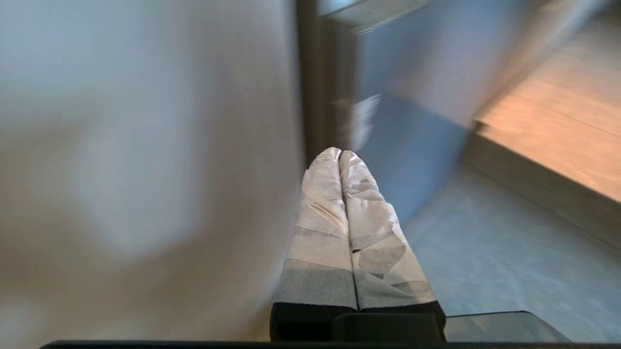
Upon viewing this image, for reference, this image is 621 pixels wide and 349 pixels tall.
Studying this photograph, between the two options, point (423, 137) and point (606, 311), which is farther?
point (606, 311)

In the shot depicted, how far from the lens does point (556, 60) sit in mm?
1663

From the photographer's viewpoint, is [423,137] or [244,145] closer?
[244,145]

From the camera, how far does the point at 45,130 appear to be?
26.3 centimetres

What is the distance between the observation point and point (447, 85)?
630 mm

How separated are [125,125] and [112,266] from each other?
19.3 centimetres

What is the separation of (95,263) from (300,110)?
0.331m

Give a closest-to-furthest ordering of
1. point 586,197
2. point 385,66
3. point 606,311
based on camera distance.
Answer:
point 385,66
point 606,311
point 586,197

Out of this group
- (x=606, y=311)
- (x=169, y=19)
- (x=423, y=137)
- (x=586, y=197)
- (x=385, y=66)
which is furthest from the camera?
(x=586, y=197)

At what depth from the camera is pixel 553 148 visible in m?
1.282

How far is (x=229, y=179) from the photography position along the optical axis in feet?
1.504

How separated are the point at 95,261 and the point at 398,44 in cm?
46.0

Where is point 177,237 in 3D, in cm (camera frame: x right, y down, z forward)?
(-17.9, 8.4, 44.8)

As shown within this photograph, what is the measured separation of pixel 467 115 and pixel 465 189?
398mm

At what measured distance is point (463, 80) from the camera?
0.682 metres

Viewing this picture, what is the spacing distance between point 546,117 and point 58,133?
1723mm

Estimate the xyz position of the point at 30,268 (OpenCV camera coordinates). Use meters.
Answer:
(-0.274, 0.091, 0.321)

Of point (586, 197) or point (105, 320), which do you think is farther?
point (586, 197)

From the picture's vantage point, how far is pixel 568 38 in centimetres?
178.7

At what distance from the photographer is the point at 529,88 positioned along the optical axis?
1.531 m

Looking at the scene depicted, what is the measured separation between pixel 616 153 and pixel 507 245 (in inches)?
27.21

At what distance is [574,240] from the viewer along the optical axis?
1.026 m

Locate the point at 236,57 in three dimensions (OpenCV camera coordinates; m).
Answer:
(-0.076, -0.133, 0.353)
